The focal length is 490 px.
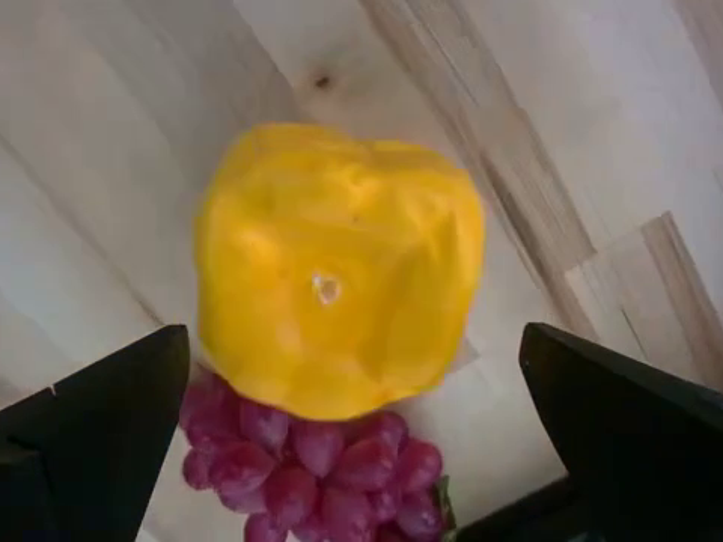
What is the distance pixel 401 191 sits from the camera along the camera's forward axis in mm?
103

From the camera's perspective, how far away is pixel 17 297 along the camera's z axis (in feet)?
0.56

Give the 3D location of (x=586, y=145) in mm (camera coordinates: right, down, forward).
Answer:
(77, -43, 175)

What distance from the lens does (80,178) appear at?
156 millimetres

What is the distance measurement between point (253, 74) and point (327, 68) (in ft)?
0.08

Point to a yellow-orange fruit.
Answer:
(332,271)

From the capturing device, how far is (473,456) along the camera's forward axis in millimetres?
223

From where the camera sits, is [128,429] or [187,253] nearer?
[128,429]

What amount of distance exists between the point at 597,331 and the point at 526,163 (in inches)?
3.05

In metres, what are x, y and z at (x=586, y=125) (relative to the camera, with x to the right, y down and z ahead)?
(0.076, -0.049, 0.172)

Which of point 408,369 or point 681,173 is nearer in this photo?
point 408,369

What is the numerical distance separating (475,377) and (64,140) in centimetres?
17.6

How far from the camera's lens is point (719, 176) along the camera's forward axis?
0.604ft

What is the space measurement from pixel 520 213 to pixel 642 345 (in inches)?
3.19

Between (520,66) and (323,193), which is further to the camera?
(520,66)

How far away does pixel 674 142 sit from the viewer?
0.583 ft

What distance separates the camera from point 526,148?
0.567 feet

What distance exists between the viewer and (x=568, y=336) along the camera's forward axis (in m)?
0.10
